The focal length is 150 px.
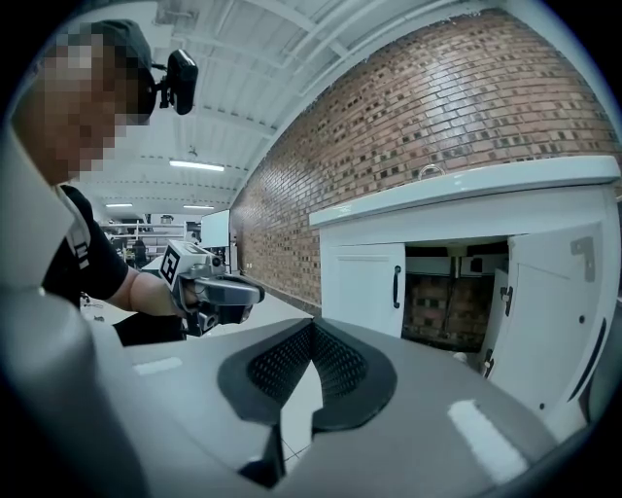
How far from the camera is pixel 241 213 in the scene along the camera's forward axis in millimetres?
3591

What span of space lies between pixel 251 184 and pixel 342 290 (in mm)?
3221

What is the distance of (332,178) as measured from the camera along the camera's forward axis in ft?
3.84

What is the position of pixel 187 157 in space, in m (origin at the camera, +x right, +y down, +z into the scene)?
(-2.679, -1.909, 2.262)

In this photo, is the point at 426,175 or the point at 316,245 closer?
the point at 426,175

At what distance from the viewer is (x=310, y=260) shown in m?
1.45

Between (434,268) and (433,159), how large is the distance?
0.57 m

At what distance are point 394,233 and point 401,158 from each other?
669 mm

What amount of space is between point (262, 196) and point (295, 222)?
45.70 inches

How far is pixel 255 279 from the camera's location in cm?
280.5

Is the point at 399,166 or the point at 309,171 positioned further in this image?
the point at 309,171

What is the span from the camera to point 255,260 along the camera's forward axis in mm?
2762

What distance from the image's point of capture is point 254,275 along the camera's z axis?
2.88 meters

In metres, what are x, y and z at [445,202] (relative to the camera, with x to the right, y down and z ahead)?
(0.309, -0.103, 0.267)

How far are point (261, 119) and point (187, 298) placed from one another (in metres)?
2.87

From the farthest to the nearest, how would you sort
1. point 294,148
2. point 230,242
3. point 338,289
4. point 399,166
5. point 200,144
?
1. point 230,242
2. point 200,144
3. point 294,148
4. point 399,166
5. point 338,289

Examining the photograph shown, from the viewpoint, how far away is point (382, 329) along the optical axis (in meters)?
0.40

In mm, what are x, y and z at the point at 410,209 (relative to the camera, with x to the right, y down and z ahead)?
(256, -98, 339)

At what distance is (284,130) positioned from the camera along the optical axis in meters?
1.84

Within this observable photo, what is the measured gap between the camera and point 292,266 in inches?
67.92

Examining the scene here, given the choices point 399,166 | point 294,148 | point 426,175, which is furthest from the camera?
point 294,148

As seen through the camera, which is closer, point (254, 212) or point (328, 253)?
point (328, 253)

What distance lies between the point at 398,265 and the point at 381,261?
56 millimetres
